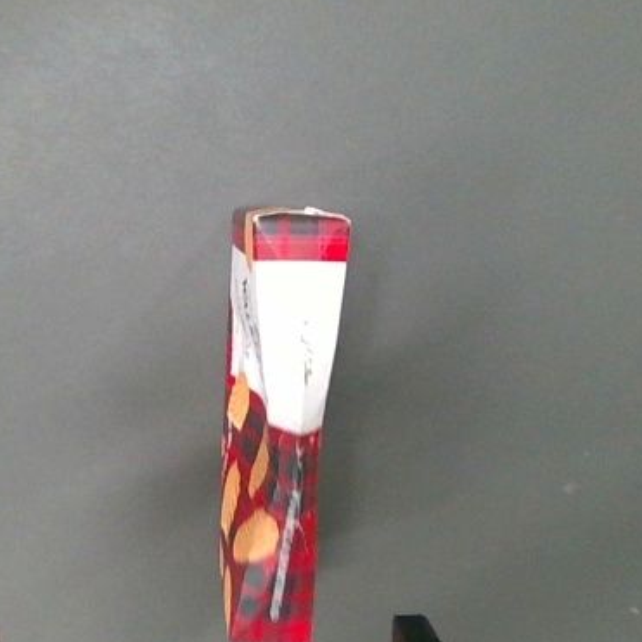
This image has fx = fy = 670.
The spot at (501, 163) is 0 mm above the floor.
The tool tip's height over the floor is 251 mm.
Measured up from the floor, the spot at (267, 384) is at 101 mm.
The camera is 393 mm above the floor.
